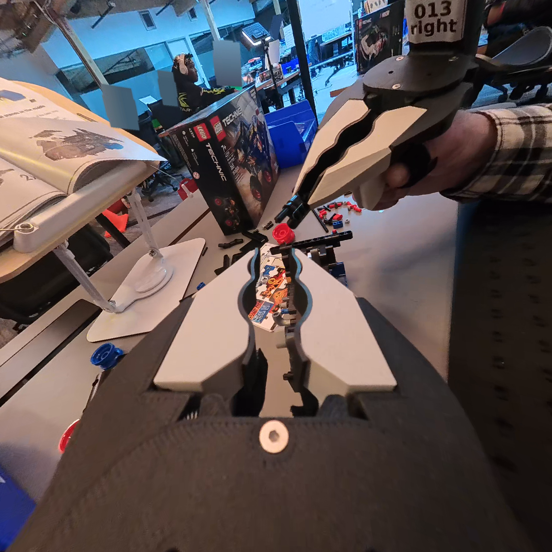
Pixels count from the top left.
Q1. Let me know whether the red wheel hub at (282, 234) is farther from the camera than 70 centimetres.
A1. no

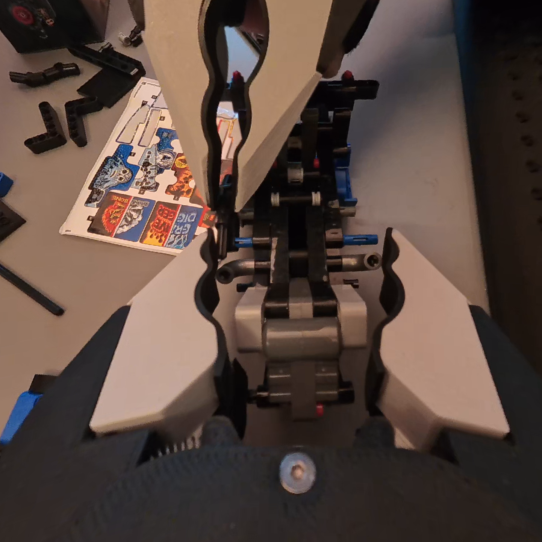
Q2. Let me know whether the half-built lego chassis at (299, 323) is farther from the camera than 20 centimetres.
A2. no

